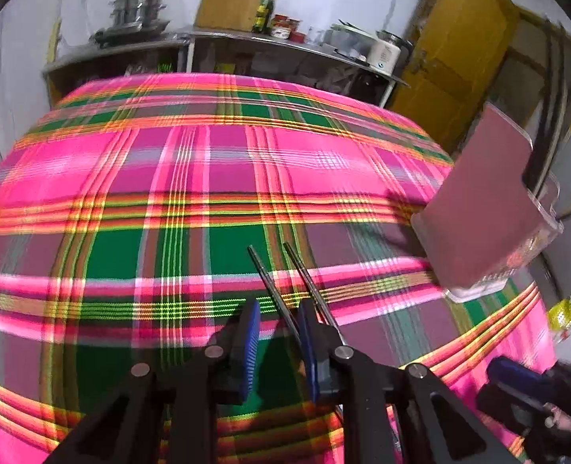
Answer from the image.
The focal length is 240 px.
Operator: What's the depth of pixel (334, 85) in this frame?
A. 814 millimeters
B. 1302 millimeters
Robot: B
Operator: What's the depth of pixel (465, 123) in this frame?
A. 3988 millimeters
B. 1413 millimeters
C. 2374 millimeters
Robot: B
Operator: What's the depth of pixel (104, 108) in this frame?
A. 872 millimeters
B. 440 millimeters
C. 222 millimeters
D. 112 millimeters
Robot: C
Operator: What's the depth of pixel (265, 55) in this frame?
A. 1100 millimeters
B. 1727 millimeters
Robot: A
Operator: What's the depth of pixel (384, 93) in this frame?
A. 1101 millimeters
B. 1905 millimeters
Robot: A
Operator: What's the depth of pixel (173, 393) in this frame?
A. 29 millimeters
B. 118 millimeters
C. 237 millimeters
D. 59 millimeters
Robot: D
